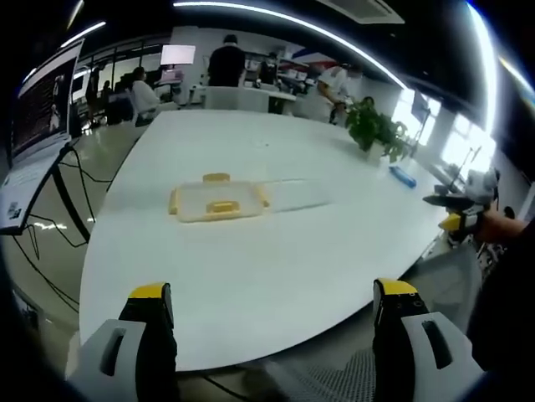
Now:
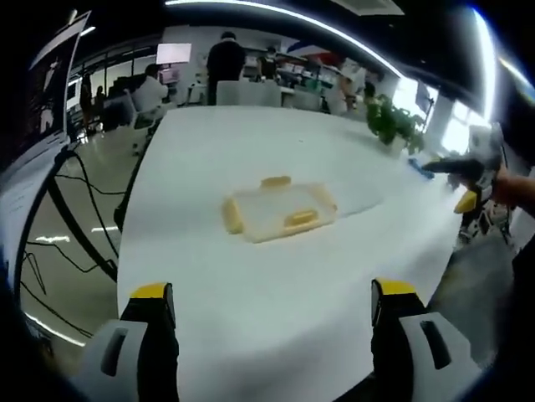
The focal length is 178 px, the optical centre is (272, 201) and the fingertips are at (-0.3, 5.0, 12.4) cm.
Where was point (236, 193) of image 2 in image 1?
[183, 185]
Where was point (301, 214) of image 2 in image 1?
[220, 204]
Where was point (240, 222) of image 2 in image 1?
[175, 206]
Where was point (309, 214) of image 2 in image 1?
[228, 204]
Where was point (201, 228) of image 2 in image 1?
[151, 208]
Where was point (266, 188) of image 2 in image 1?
[207, 182]
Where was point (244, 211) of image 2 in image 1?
[182, 198]
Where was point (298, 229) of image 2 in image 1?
[219, 216]
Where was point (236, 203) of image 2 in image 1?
[177, 191]
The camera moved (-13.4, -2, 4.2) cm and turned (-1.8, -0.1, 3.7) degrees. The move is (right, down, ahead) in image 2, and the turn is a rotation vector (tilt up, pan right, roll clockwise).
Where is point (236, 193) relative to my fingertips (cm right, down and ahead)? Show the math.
Match in image 1: (183, 185)
Lens distortion: too large to triangulate
Depth ≈ 31.6 cm
Right of the camera ≈ -6.6 cm
Down from the camera ≈ -1.3 cm
From the fingertips = (right, down, depth) - fingertips = (-6.6, -1.3, 31.6) - (-0.3, 5.0, 12.4) = (-6.3, -6.3, 19.2) cm
Between the fingers? no
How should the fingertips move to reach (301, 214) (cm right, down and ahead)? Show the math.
Match in image 1: (220, 204)
Lens distortion: small
With the camera's turn undone = (220, 204) rotated by (1.8, 0.1, -3.7) degrees = (220, 202)
Disparity in x = 220 - 301 = -81 px
Pixels from centre = 220 - 272 = -52 px
Depth = (focal length * move right - pixels from centre * move ahead) / disparity = (178 * (-13.4) - (-52) * 4.2) / (-81) = (-2385.2 - (-218.4)) / (-81) = -2166.8 / (-81) = 26.8 cm
Right of the camera ≈ 4.3 cm
Down from the camera ≈ 2.1 cm
From the fingertips = (right, down, depth) - fingertips = (4.3, 2.1, 26.8) - (-0.3, 5.0, 12.4) = (4.6, -2.9, 14.4) cm
Between the fingers? no
